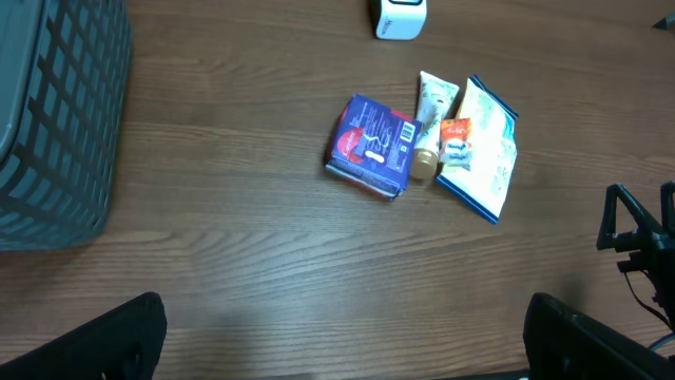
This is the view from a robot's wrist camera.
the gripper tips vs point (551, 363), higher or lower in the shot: higher
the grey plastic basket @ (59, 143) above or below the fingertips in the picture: above
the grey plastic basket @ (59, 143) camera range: 289 millimeters
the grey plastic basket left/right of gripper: left
